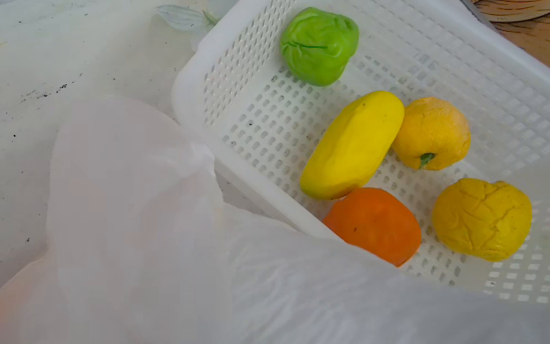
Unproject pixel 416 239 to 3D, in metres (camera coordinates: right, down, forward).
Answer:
(0.108, 0.051, 0.361)

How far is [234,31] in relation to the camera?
0.332 m

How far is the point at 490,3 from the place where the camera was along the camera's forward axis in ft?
2.182

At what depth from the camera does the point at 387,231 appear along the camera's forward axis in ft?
1.146

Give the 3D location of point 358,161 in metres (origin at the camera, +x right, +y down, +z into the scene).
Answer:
(0.070, -0.010, 0.388)

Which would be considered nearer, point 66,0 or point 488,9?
point 66,0

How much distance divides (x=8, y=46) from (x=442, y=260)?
496 mm

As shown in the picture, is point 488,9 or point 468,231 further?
point 488,9

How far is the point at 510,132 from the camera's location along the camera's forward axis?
0.458m

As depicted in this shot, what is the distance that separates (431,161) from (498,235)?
82 mm

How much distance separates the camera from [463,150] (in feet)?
1.431

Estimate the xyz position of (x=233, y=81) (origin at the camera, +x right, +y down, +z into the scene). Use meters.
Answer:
(-0.044, -0.084, 0.380)

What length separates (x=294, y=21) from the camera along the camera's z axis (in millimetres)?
414

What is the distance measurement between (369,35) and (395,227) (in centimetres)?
20.2

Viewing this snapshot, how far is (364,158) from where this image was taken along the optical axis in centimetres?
39.0

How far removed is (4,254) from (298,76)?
13.30 inches

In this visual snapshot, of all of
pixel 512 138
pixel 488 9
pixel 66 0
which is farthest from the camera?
pixel 488 9

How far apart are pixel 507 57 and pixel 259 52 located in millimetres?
220

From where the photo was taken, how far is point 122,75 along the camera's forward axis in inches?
15.08

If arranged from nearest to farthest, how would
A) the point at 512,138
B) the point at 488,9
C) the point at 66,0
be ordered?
1. the point at 66,0
2. the point at 512,138
3. the point at 488,9

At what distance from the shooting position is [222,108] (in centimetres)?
39.2

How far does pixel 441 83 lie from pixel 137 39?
0.323 metres
